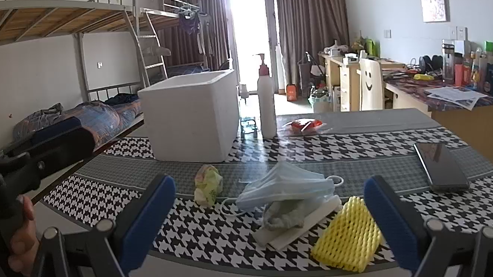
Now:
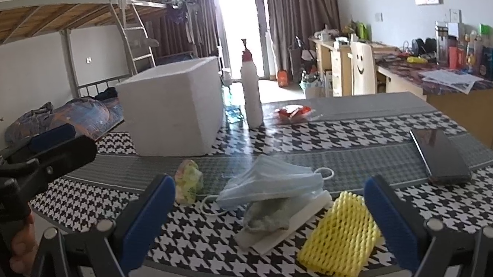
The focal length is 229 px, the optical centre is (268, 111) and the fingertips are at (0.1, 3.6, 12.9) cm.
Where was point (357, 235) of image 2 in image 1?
[364, 234]
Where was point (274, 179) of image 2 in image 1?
[291, 182]
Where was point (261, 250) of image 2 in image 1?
[277, 246]
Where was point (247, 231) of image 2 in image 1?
[266, 229]
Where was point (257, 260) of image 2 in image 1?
[274, 255]
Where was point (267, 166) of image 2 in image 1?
[286, 170]
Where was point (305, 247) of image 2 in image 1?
[318, 243]
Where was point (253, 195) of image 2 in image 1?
[273, 195]
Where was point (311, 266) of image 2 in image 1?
[323, 259]
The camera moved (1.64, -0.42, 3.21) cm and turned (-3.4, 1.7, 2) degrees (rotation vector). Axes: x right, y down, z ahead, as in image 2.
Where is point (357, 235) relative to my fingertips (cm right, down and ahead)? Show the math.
Same point in image 1: (364, 234)
Lens distortion: large, but it mostly cancels out here
With the camera's turn undone = (364, 234) rotated by (3.4, -1.7, -2) degrees = (357, 213)
Shift in y = 213 - 235 = -22 px
Pixels from centre = 213 - 111 = 102 px
Depth = (focal length · move down - pixels from centre · move ahead) / shift = (229 · (-0.42) - 102 · 3.21) / (-22) = (-96.18 - 327.42) / (-22) = -423.6 / (-22) = 19.3 cm
Right of the camera ≈ 8.9 cm
Down from the camera ≈ 12.6 cm
Offset = (right, down, depth) - fingertips = (8.9, 12.6, 19.3) - (0.1, 3.6, 12.9) = (8.8, 9.0, 6.4) cm
Between the fingers? no
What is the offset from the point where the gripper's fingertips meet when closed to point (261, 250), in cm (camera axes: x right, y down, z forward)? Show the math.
Same point in image 1: (277, 246)
Lens distortion: large, but it mostly cancels out here
With the camera's turn undone = (277, 246) rotated by (3.4, -1.7, -2) degrees = (274, 228)
Shift in y = 228 - 250 = -22 px
Pixels from centre = 228 - 111 = 117 px
Depth = (focal length · move down - pixels from centre · move ahead) / shift = (229 · (-0.42) - 117 · 3.21) / (-22) = (-96.18 - 375.57) / (-22) = -471.75 / (-22) = 21.4 cm
Right of the camera ≈ -0.8 cm
Down from the camera ≈ 15.0 cm
Offset = (right, down, depth) - fingertips = (-0.8, 15.0, 21.4) - (0.1, 3.6, 12.9) = (-0.9, 11.4, 8.5) cm
Between the fingers? no
